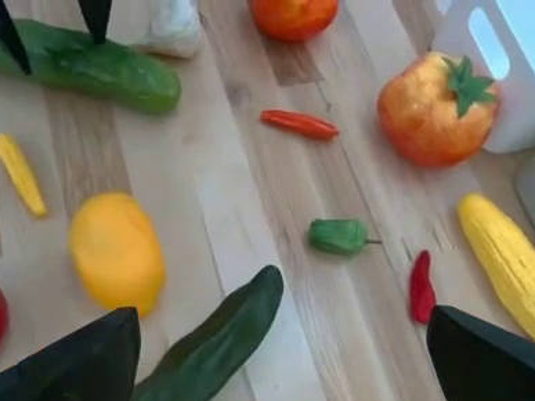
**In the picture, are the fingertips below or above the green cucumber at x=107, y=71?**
The fingertips appear below the green cucumber at x=107, y=71 in the picture.

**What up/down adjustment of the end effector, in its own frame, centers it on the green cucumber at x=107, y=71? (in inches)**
The TCP, moving up or down in the gripper's own frame to center on the green cucumber at x=107, y=71, needs to go 2.5 inches up.

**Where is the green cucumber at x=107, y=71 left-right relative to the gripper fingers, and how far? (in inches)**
For the fingers to line up with the green cucumber at x=107, y=71, the hand should shift 4.2 inches to the left.

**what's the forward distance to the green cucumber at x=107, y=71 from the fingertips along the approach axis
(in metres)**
Along the gripper's pointing direction, the green cucumber at x=107, y=71 lies ahead of the fingertips by 0.239 metres.

